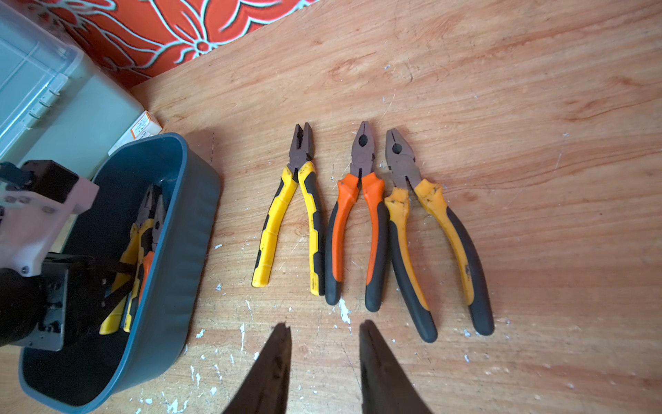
To line the gripper up with the teal storage box seen at x=180, y=250, it needs to move 5.7 in left.
The forward distance from the fingertips along the tool axis to the teal storage box seen at x=180, y=250 is 4.8 in.
